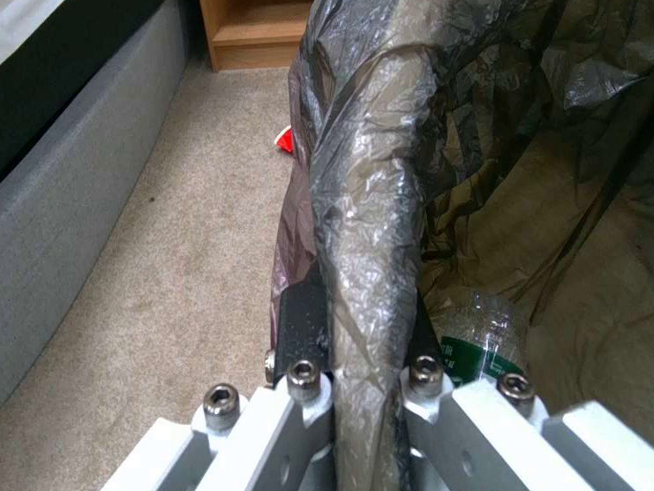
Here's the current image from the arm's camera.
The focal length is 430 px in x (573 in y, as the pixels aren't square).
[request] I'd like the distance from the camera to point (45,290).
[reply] 61.3 cm
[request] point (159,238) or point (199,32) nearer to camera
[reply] point (159,238)
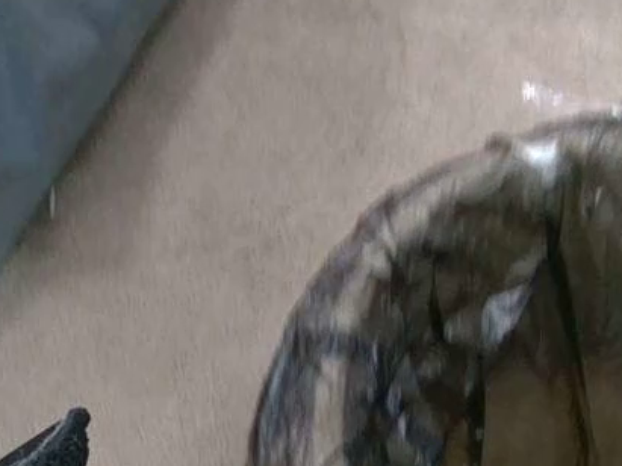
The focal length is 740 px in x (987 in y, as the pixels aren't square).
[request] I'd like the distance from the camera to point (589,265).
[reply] 33.0 cm
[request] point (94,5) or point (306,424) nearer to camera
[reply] point (306,424)
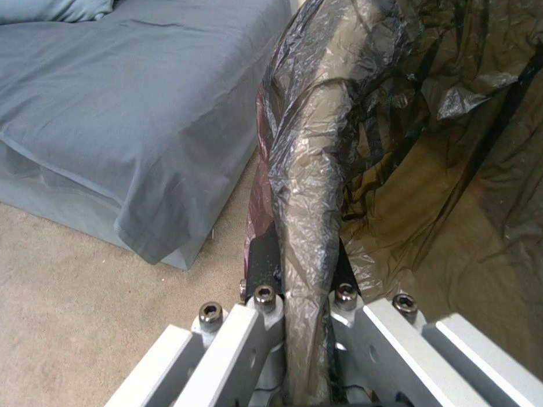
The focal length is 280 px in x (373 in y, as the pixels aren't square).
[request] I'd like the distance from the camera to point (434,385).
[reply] 6.6 cm
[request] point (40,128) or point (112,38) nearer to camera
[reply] point (40,128)
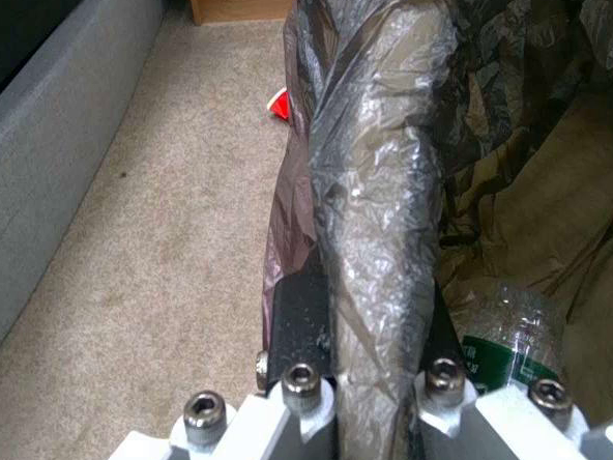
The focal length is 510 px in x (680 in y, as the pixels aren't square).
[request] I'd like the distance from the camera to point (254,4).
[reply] 109.4 cm
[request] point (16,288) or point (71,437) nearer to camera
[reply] point (71,437)
